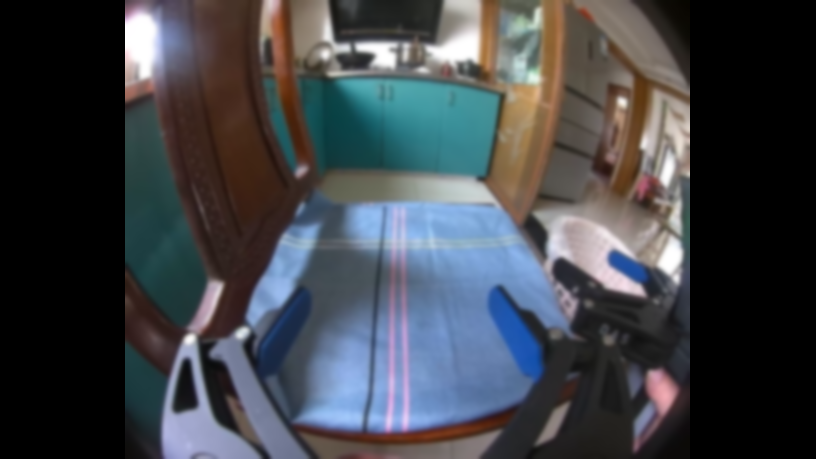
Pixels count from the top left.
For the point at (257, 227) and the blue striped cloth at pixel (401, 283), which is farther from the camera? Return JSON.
{"answer": "blue striped cloth at pixel (401, 283)"}

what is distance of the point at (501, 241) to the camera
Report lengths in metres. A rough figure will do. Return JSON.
{"answer_m": 0.36}

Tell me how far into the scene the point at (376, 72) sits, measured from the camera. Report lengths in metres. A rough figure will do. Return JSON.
{"answer_m": 1.17}

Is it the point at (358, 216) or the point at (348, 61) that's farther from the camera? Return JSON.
{"answer": "point at (348, 61)"}

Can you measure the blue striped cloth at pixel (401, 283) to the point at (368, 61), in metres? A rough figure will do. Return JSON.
{"answer_m": 1.67}

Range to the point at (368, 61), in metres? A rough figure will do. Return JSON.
{"answer_m": 1.27}

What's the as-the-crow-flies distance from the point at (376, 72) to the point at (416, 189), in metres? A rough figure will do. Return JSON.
{"answer_m": 0.87}

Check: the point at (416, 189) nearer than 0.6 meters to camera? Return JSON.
{"answer": false}

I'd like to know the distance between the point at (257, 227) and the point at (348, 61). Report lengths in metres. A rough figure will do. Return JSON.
{"answer_m": 1.61}

